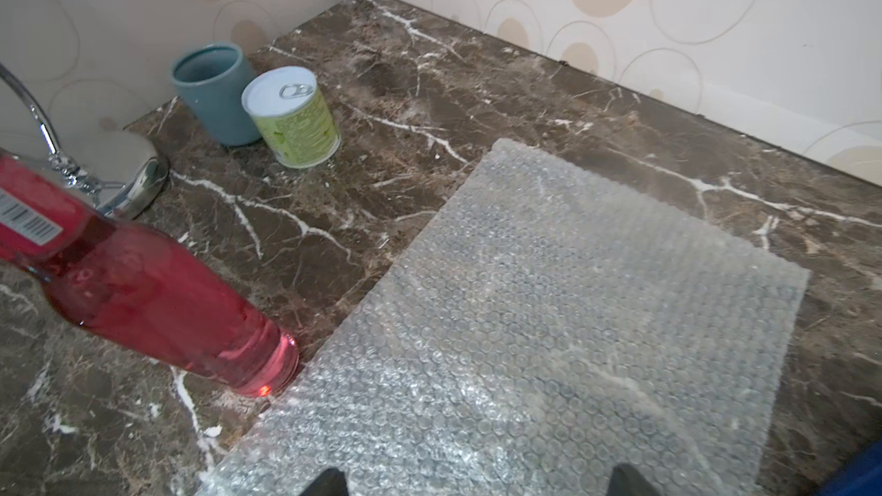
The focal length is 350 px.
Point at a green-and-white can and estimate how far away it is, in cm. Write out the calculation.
Pixel: (295, 119)
Edges: (259, 132), (326, 103)
Apparent size = sqrt((326 - 259)^2 + (132 - 103)^2) = 73 px
Real size: about 7.1 cm
Distance from the camera = focal length * real size / apparent size = 350 * 7.1 / 73 = 34.0 cm
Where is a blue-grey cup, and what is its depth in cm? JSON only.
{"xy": [212, 98], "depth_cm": 35.5}
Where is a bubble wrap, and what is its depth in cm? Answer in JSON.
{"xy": [548, 298], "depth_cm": 29.9}
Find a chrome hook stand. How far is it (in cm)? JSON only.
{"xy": [135, 180], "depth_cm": 36.3}
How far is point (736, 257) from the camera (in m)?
0.303
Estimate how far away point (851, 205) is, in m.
0.333
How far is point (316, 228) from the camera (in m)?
0.345
